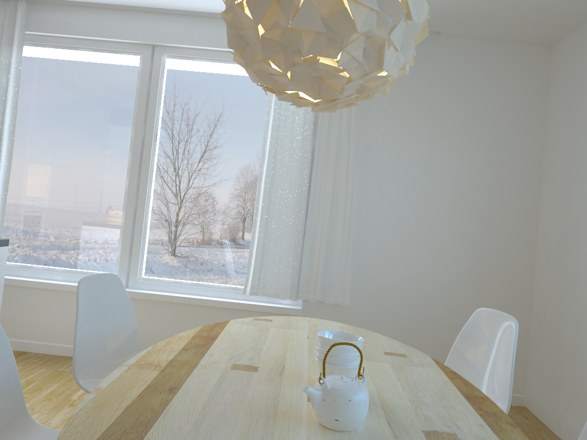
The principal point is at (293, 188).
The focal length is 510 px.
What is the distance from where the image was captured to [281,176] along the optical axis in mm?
3785

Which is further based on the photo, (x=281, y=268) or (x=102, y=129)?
(x=102, y=129)

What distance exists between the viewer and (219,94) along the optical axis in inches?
158

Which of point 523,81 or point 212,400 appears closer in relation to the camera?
point 212,400

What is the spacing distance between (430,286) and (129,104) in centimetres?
273

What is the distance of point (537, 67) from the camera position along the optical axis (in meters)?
3.85

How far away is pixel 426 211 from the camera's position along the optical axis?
3.83 m

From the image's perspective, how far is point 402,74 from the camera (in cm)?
159

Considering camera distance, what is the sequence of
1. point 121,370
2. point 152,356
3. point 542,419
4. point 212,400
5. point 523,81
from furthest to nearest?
point 523,81, point 542,419, point 152,356, point 121,370, point 212,400

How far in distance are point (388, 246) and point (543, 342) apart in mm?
1241

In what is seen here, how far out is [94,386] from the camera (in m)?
2.08

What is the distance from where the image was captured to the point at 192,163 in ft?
13.1

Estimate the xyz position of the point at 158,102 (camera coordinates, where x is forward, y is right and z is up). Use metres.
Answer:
(4.01, -1.07, 0.67)

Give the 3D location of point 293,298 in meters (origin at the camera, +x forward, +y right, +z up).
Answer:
(3.69, 0.00, -0.81)

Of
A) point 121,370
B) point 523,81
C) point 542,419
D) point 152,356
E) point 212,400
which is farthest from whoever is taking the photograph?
point 523,81

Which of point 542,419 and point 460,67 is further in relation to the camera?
point 460,67

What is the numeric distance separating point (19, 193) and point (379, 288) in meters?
2.92

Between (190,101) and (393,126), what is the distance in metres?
1.60

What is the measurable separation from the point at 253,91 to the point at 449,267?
2025 mm

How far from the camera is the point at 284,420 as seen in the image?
1307 millimetres

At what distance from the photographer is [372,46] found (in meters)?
1.38

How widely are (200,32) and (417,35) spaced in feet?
9.21

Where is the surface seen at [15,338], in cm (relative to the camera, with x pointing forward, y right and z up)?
(388, -212, -115)
